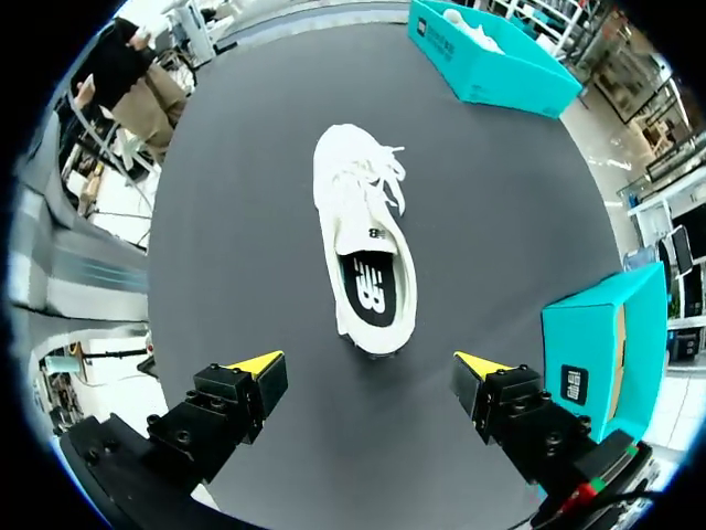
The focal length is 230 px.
The photo places the point at (281, 320) at a depth of 27.7 cm.
The photo places the point at (537, 182) at a depth of 30.9 cm.
distance from the point at (367, 297) to the point at (281, 320) is roughly 12.2 cm
For the point at (427, 171) versus the point at (367, 297), the deeper object is the point at (427, 171).
Measured from the camera, the point at (351, 213) is 20.6 cm away.
The depth of the point at (471, 377) is 8.5 cm.
The camera depth at the point at (515, 275) is 28.4 cm.
The direct distance between the point at (515, 275) and the point at (427, 171) works out to 19.7 cm.
